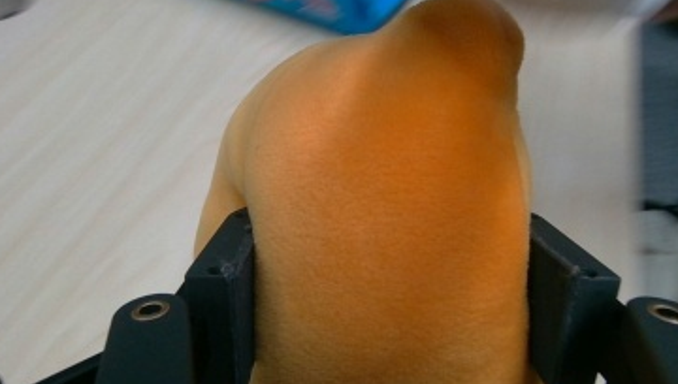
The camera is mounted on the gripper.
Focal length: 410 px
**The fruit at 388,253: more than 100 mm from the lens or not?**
no

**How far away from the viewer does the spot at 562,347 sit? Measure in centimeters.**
7.1 cm

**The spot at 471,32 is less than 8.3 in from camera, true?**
yes

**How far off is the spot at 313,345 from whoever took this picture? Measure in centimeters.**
7.6 cm

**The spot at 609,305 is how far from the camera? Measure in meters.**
0.069 m

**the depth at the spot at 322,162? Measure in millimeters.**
82 mm

